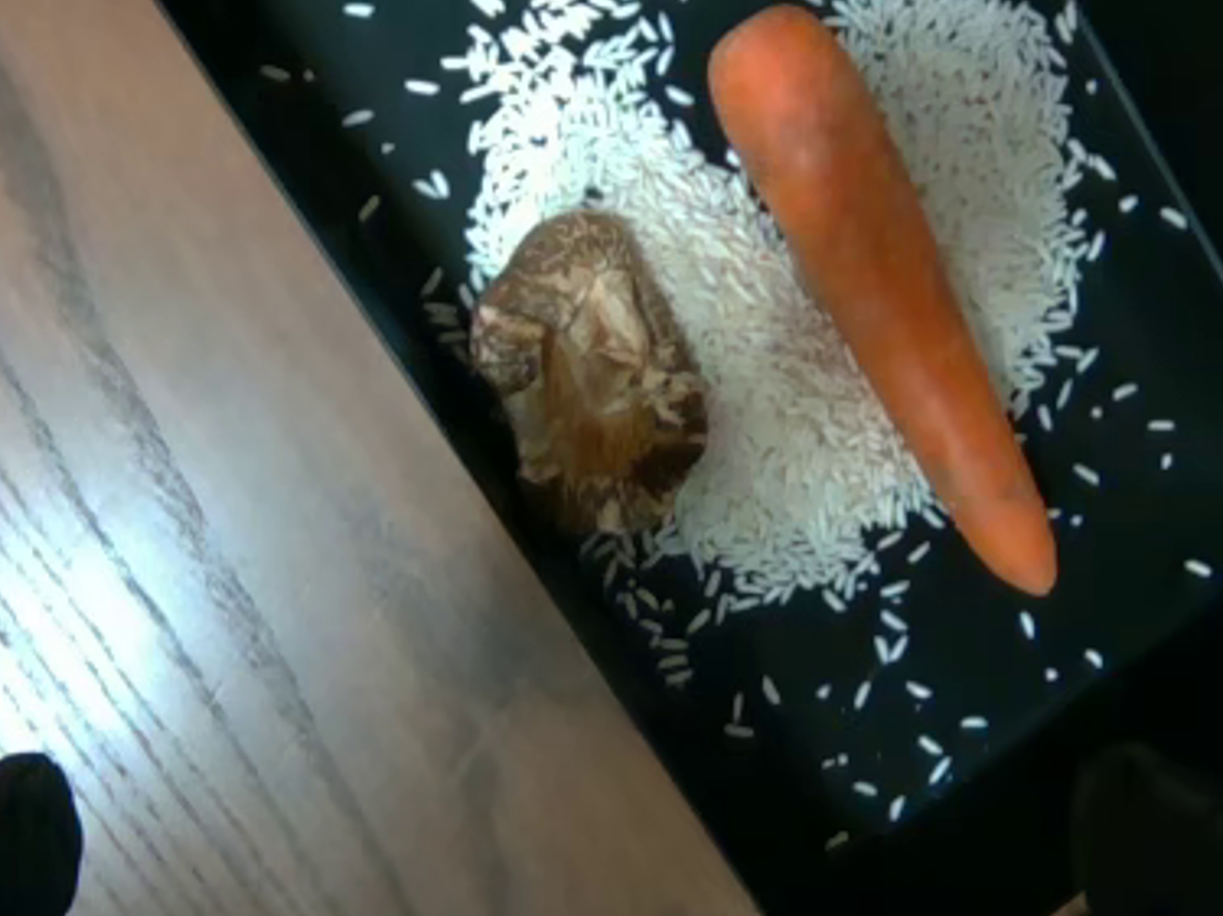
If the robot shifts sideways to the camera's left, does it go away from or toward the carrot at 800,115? away from
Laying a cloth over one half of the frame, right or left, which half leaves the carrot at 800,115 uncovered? left
